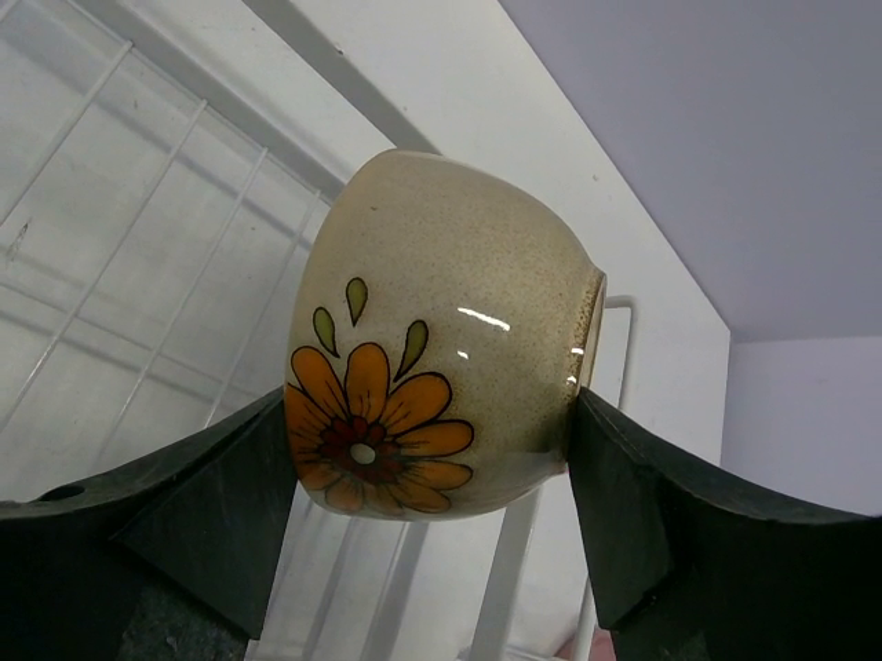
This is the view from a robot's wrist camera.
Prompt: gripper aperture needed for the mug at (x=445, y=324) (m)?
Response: 0.072 metres

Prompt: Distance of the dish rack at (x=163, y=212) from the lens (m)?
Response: 0.221 metres

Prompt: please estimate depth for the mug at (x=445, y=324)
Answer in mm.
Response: 119 millimetres

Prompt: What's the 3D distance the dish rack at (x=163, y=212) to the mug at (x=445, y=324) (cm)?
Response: 16.2 centimetres

